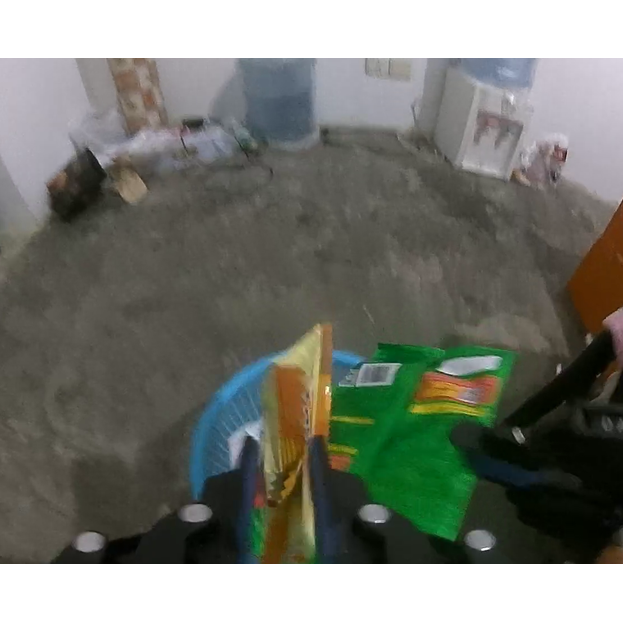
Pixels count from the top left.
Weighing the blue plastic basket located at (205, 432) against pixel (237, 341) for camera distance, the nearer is the blue plastic basket located at (205, 432).
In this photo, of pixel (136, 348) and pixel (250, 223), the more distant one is pixel (250, 223).
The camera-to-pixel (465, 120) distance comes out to 97.6 cm.
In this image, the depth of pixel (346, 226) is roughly 84.2 cm.
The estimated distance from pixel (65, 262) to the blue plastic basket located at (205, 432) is 75.7 cm.
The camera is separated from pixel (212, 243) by 79.2 cm.
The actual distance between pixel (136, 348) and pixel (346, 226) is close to 55.8 cm.
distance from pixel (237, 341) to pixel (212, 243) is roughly 29.3 cm
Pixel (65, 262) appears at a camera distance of 76.3 cm.
